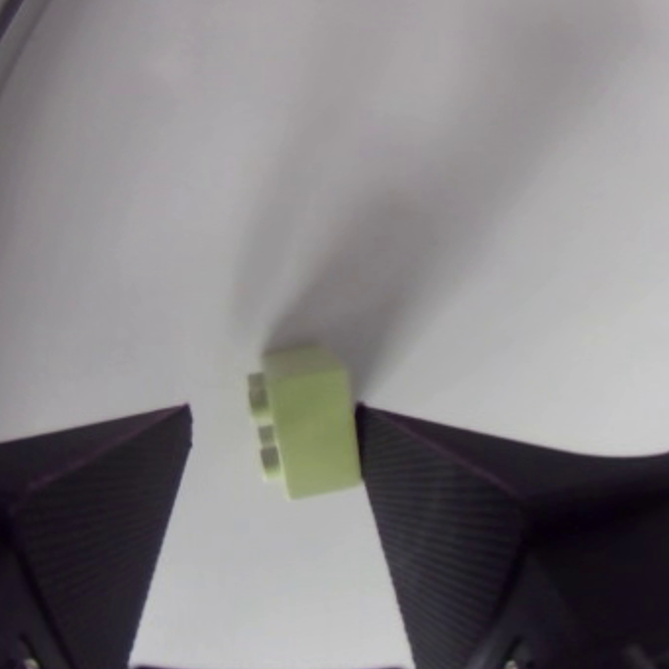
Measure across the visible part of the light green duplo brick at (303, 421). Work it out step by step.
Actual span ≈ 2.4 cm
Endpoints: (258, 430), (353, 413)
Span in the image = sqrt((353 - 258)^2 + (430 - 413)^2) = 97 px
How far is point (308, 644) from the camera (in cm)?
14.1
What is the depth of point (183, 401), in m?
0.13
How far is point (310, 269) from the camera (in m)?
0.13
